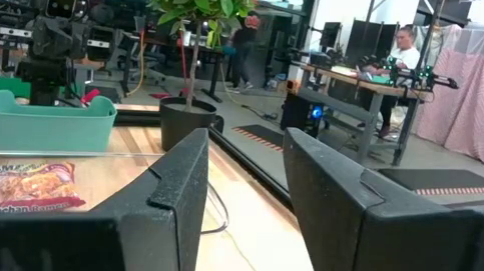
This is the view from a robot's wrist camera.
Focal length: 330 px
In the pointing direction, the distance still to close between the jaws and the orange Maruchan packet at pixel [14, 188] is 8.6 in.
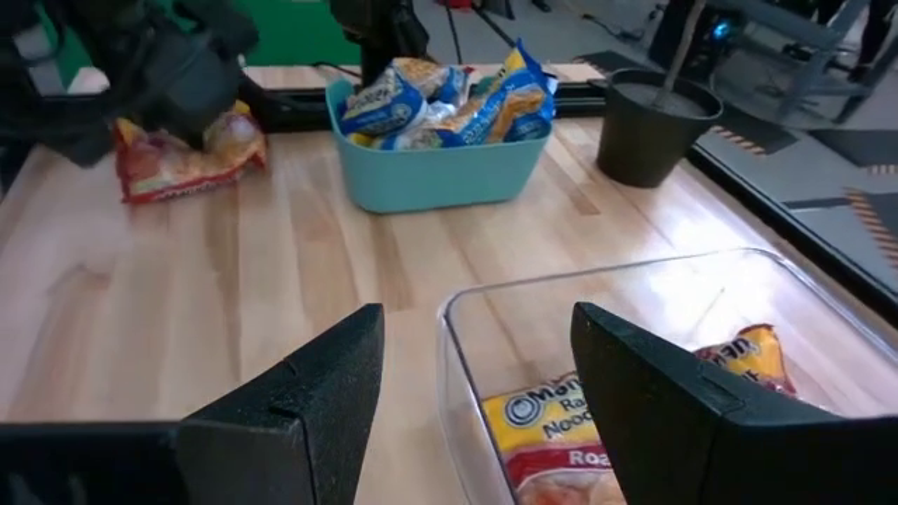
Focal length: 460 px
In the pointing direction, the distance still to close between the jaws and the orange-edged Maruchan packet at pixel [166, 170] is 11.8 in.
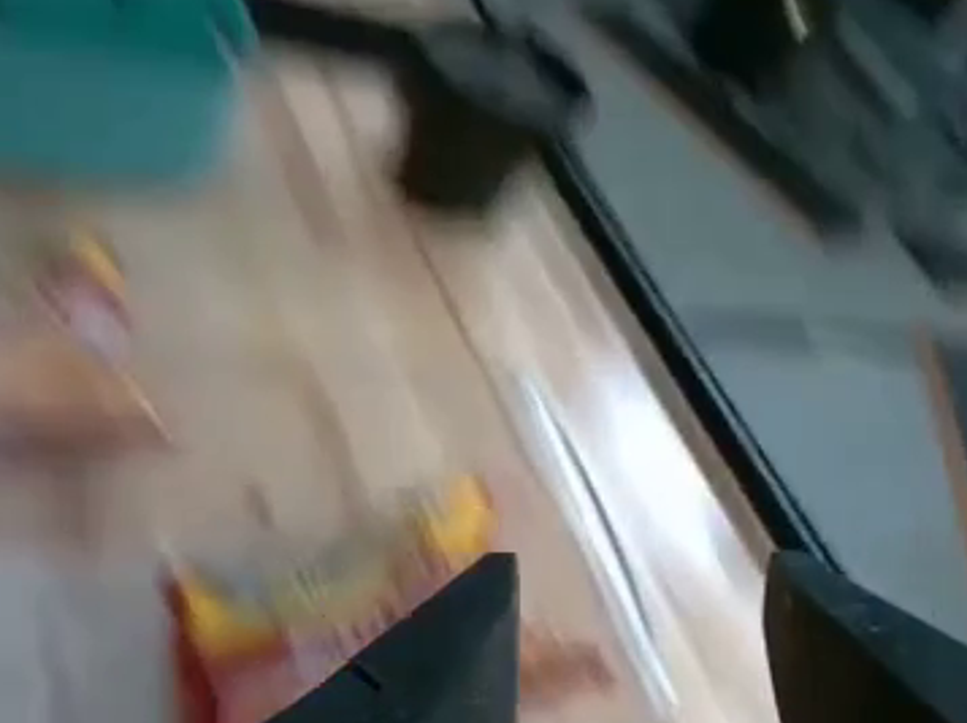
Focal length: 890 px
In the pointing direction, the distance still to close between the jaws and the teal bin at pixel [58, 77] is 12.3 in.
